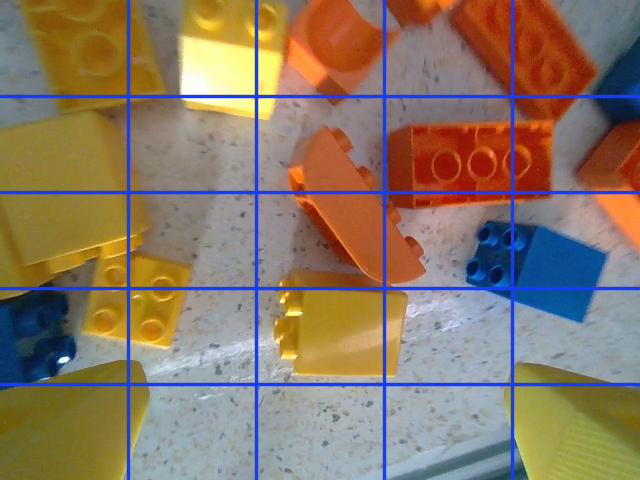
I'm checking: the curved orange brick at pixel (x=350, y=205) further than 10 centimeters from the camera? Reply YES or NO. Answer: YES
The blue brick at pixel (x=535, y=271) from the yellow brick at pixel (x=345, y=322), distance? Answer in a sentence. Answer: A straight line from the blue brick at pixel (x=535, y=271) to the yellow brick at pixel (x=345, y=322) would be 7.9 centimeters long.
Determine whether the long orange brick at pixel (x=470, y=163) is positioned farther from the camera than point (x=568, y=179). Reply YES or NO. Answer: NO
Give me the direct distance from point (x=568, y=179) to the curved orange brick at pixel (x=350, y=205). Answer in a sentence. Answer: Going straight from point (x=568, y=179) to the curved orange brick at pixel (x=350, y=205) covers 12.6 centimeters.
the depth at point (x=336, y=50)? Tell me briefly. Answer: The range from the camera to point (x=336, y=50) is 14.1 centimeters.
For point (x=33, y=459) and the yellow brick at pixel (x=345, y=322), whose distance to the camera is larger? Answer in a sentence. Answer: Between point (x=33, y=459) and the yellow brick at pixel (x=345, y=322), the object deeper in the scene is the yellow brick at pixel (x=345, y=322).
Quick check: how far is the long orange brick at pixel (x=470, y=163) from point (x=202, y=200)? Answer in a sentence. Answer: distance from the long orange brick at pixel (x=470, y=163) to point (x=202, y=200) is roughly 10.6 centimeters
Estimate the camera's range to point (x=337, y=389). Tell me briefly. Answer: Point (x=337, y=389) is at a depth of 17.4 centimeters.
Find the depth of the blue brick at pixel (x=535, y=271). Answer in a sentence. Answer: In camera coordinates, the blue brick at pixel (x=535, y=271) has a depth of 15.3 centimeters.
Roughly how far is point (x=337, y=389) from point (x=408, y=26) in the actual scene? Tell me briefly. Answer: The Euclidean distance from point (x=337, y=389) to point (x=408, y=26) measures 15.9 centimeters.
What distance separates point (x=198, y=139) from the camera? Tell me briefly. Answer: The depth of point (x=198, y=139) is 14.7 centimeters.
